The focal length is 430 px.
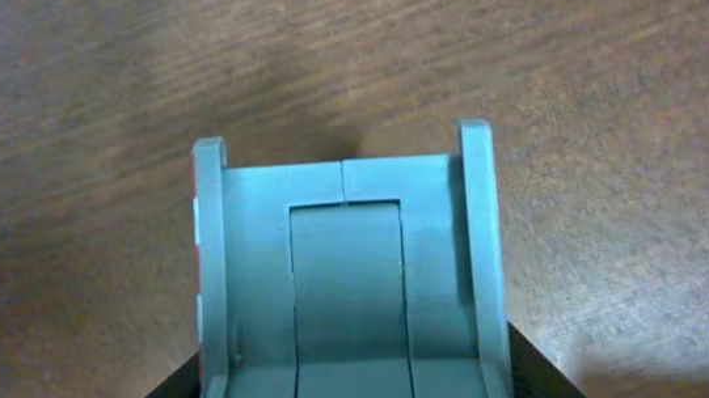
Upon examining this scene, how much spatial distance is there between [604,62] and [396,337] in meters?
0.114

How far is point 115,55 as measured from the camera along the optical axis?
0.458 feet

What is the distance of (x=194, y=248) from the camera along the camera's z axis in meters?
0.133

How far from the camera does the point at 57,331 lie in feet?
0.440

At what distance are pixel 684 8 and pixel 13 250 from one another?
22.6 cm

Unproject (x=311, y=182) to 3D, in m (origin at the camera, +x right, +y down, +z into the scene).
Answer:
(-0.007, -0.003, 0.072)

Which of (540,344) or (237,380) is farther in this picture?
(540,344)

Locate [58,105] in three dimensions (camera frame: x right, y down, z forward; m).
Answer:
(-0.099, -0.031, 0.140)

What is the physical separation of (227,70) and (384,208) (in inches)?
3.61

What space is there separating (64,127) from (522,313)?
0.515 feet

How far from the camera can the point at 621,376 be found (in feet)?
0.405

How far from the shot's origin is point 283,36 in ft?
0.448

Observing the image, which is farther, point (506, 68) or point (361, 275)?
point (506, 68)

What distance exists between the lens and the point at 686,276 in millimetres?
124

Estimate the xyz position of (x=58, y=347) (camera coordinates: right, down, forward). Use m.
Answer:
(-0.094, 0.047, 0.134)

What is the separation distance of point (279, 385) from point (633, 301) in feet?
0.363

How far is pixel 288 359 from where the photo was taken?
6.7 centimetres

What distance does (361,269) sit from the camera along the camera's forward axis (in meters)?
0.068

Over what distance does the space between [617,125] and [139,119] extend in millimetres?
151

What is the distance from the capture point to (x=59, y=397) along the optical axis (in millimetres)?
132

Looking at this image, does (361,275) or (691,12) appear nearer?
(361,275)
